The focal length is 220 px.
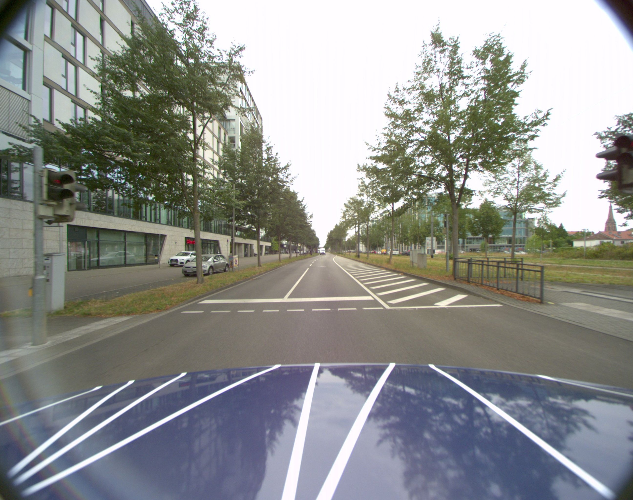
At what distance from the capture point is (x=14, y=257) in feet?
44.4

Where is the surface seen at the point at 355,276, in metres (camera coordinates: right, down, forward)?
(2.29, 1.43, 13.39)

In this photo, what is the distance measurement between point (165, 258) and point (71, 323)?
24070 mm

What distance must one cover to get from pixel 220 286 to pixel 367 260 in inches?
743

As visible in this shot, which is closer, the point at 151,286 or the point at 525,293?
the point at 525,293

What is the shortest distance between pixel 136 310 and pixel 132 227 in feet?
67.6

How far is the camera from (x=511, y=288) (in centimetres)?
788

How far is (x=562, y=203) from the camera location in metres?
18.0

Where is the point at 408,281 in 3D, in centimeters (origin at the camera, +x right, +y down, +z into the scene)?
(443, 140, 1079)

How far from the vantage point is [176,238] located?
28.6m

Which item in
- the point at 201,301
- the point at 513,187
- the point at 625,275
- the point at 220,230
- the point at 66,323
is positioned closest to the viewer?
the point at 66,323

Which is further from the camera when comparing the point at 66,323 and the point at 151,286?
the point at 151,286

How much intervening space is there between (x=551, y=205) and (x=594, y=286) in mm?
12619

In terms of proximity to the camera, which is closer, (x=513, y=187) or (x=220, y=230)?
(x=513, y=187)

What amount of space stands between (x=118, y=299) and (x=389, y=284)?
10.5 m

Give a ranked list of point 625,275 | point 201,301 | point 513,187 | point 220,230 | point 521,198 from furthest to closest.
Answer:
1. point 220,230
2. point 513,187
3. point 521,198
4. point 625,275
5. point 201,301

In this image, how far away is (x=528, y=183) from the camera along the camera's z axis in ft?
67.4

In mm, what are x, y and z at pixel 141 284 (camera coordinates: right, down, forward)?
(-9567, 1744, 12081)

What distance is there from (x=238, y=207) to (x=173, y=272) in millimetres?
8553

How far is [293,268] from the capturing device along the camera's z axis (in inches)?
858

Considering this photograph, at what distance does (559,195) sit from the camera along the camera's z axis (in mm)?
18200

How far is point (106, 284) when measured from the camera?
11890mm

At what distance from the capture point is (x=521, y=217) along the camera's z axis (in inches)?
764
